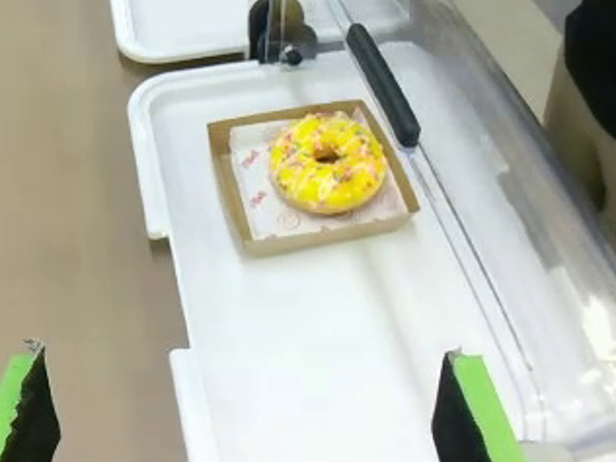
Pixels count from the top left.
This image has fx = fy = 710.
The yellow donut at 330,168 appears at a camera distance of 55.5cm.
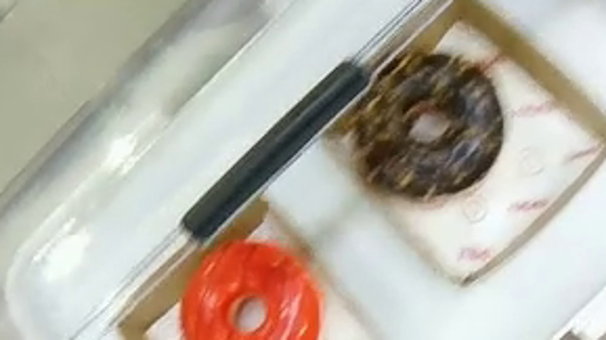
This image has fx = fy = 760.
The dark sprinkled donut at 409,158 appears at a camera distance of 44.2cm.
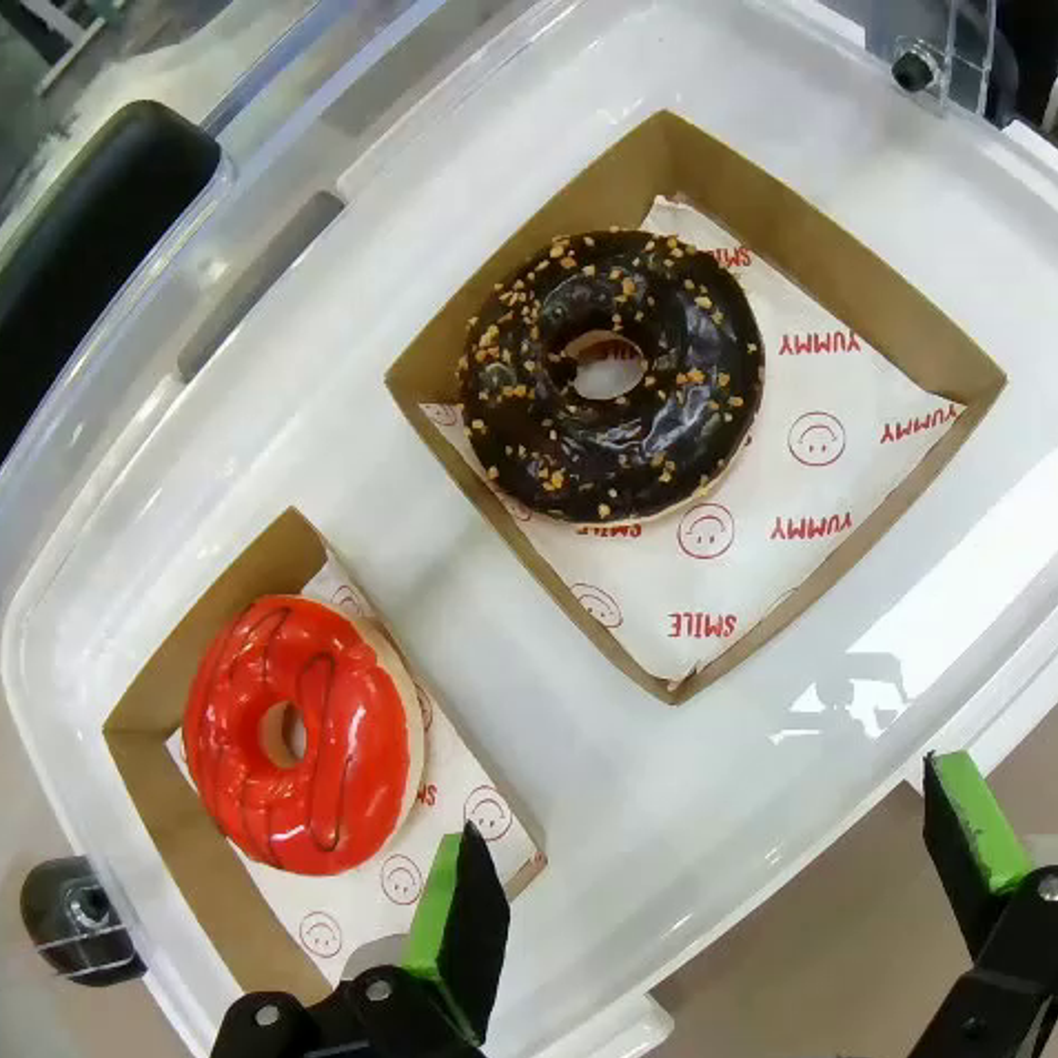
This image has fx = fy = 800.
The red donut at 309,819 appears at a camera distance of 22.9cm.
